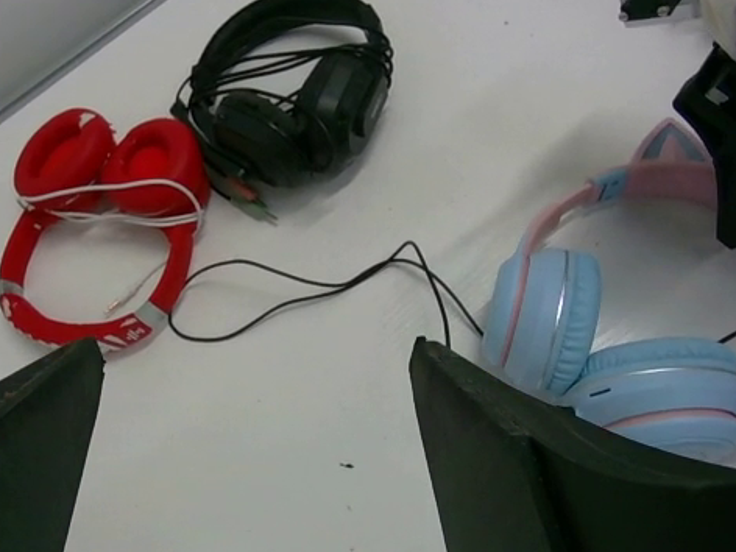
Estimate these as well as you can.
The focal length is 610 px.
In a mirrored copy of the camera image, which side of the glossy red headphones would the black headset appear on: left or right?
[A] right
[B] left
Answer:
B
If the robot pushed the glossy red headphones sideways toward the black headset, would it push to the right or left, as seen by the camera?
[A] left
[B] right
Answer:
B
